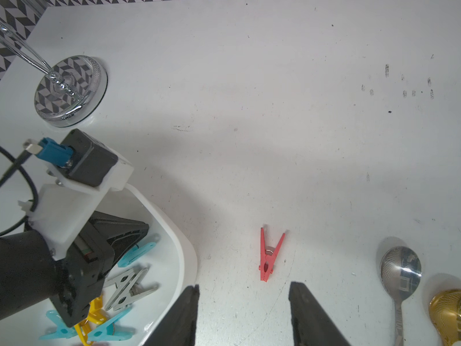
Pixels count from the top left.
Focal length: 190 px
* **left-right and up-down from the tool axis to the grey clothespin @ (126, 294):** Left 5.2 inches, down 5.6 inches
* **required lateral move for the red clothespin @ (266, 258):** Right
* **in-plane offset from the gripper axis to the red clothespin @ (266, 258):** Right 1.6 inches, down 3.6 inches
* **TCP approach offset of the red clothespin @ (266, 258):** 4.0 inches
